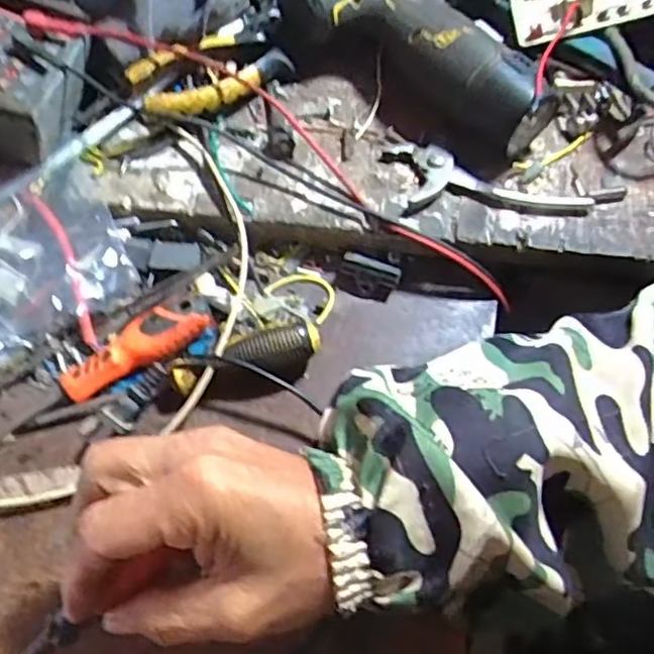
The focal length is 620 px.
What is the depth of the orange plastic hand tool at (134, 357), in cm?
36.6
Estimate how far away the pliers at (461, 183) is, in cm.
38.5
